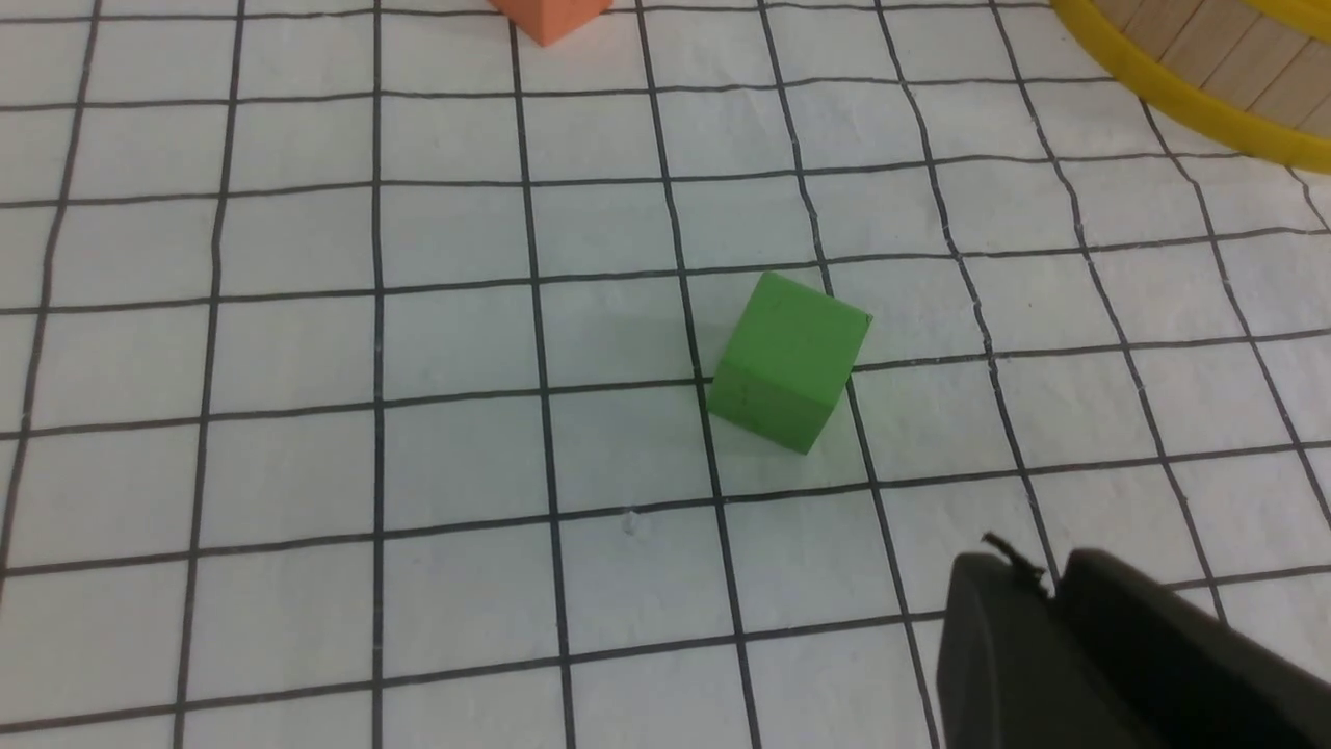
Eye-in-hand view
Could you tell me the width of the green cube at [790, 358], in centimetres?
It measures about 3.4 centimetres.
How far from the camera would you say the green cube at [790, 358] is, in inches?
Close to 10.3 inches.
